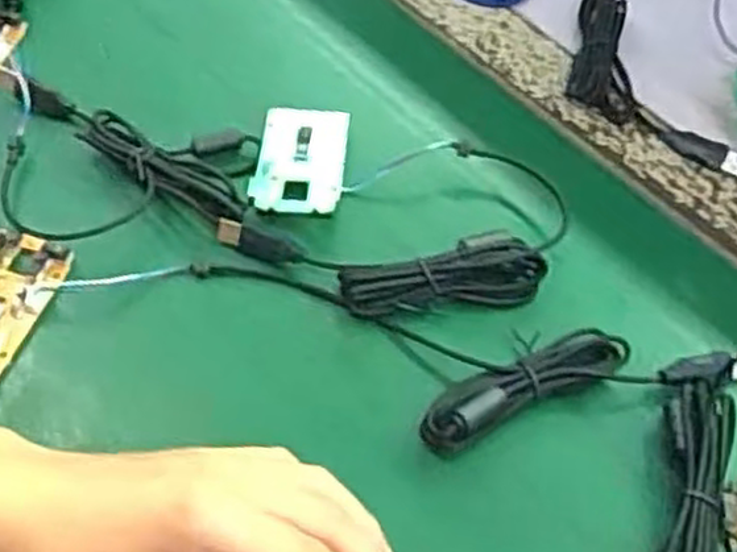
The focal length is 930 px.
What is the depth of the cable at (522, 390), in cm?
42.8
